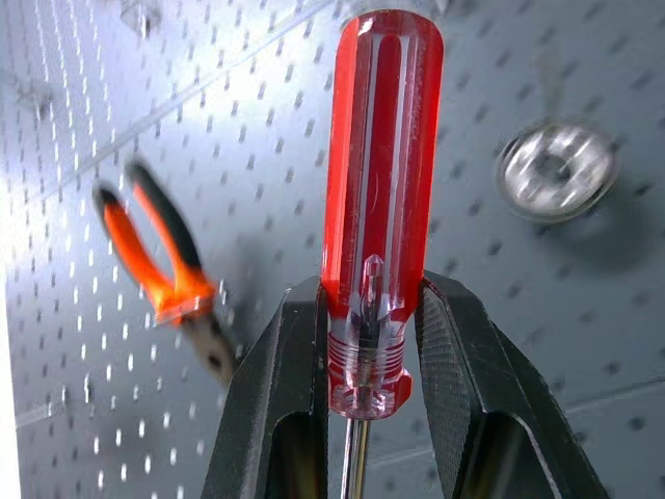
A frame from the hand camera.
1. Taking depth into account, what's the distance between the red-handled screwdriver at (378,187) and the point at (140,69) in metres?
0.359
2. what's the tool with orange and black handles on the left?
a pair of pliers
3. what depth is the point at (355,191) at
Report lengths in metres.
0.089
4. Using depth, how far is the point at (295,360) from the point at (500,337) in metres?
0.036
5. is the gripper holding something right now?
yes, it is
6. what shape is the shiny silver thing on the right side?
it's round, like a disc.
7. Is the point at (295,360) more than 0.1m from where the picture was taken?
no
